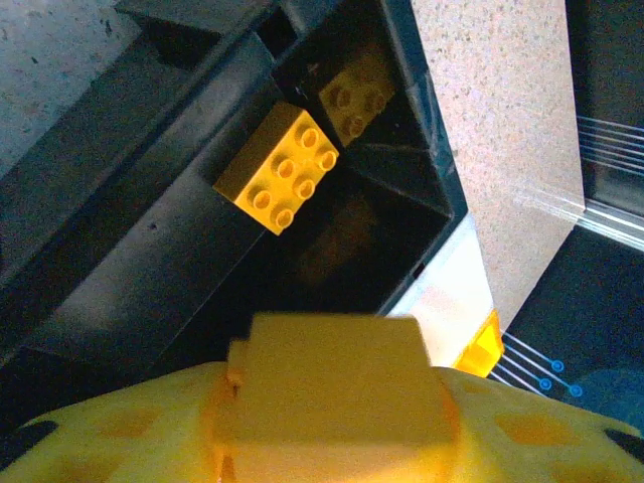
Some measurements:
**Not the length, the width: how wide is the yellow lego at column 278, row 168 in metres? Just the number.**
0.046

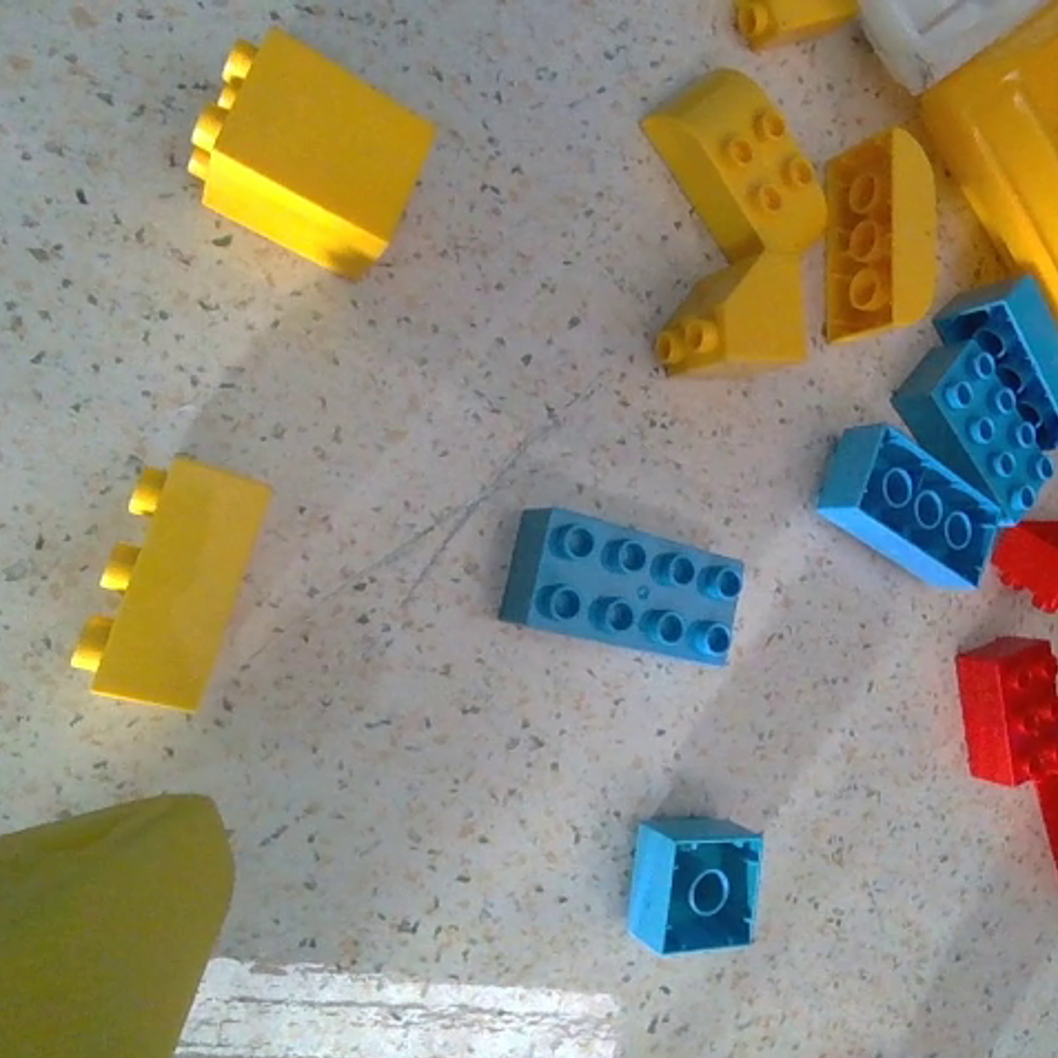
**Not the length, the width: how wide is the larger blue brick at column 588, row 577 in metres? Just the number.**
0.031

